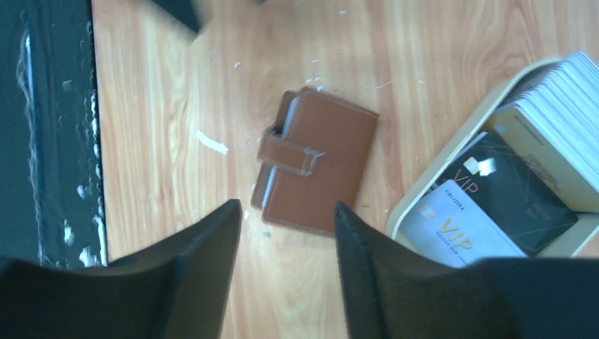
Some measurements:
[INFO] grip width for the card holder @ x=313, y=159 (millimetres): 84
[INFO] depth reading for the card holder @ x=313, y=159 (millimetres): 223
